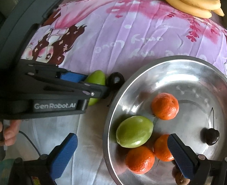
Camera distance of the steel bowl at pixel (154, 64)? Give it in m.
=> 0.133 m
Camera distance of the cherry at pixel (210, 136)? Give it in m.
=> 0.102 m
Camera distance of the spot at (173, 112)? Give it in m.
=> 0.117 m
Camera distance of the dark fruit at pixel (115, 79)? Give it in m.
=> 0.155 m
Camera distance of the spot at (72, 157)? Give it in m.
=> 0.156 m
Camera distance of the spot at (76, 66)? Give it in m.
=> 0.198 m
